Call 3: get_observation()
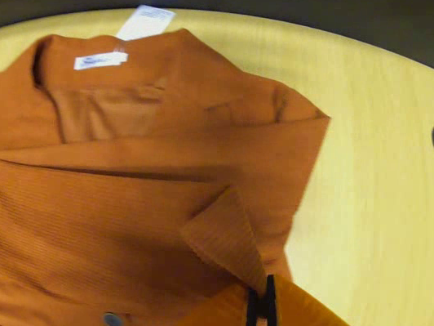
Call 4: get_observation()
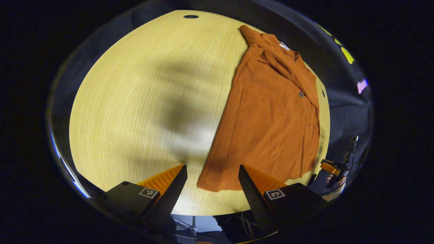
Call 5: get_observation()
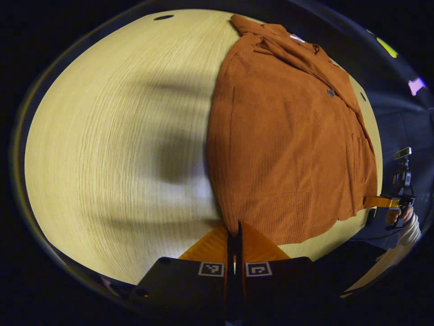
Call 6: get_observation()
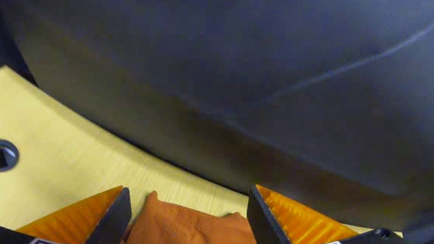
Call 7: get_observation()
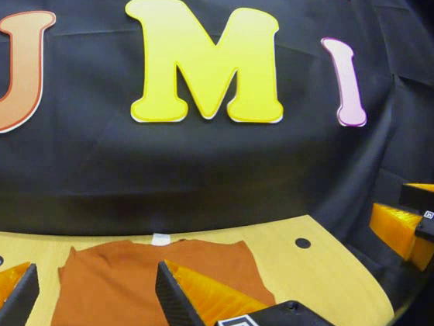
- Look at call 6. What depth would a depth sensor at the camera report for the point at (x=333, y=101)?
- 17.2 cm.
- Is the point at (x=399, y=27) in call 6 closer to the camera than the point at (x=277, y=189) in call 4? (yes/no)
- No.
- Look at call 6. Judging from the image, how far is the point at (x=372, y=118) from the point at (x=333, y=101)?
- 4.6 cm.
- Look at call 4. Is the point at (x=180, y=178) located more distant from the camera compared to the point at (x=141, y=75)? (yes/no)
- No.
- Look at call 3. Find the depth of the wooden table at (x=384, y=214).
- 24.2 cm.
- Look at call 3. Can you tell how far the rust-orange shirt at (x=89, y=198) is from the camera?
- 21.2 cm.
